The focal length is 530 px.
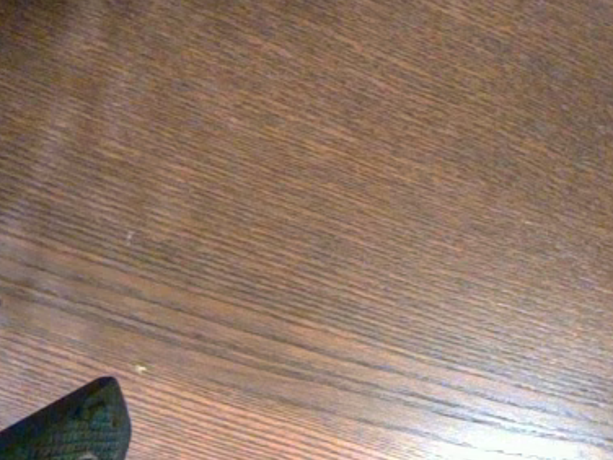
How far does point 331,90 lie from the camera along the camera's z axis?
178 mm

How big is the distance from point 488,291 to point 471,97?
0.225 ft

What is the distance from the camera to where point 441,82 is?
0.174 m

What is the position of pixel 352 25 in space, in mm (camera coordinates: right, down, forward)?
(16, -68, 174)

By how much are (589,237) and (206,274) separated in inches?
5.35

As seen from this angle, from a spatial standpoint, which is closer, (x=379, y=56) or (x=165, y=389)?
(x=379, y=56)

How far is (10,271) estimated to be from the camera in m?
0.196

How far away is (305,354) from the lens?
0.629 feet

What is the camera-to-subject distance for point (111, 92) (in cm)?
18.4

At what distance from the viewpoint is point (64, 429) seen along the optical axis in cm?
8.5

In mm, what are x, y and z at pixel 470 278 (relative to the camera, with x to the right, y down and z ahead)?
(58, 17, 183)

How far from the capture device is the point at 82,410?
3.52 inches

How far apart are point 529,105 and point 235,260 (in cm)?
11.5

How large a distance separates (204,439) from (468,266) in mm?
113

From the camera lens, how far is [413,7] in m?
0.172

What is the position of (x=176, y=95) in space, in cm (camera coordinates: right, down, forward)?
(-4.2, -4.5, 18.3)

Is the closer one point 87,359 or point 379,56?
point 379,56

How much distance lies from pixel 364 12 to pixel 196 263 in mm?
102

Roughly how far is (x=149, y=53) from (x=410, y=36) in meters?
0.086

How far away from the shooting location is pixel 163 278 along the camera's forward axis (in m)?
0.192
